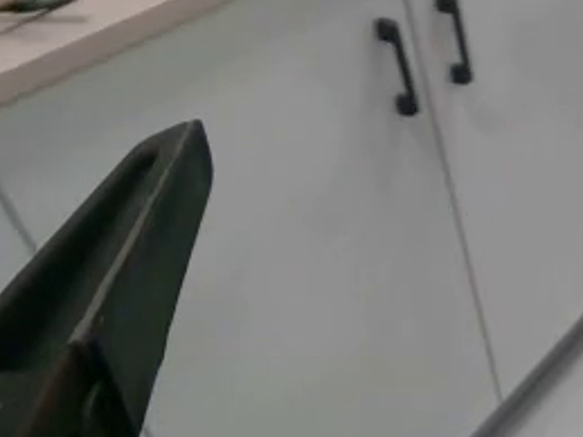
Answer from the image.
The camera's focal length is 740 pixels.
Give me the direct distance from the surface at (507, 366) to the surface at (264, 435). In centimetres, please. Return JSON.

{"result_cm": 41.4}

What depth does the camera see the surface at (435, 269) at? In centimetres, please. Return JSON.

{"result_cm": 86.9}

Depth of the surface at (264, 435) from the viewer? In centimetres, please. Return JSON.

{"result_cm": 77.0}

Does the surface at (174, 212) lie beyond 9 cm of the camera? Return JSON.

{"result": true}

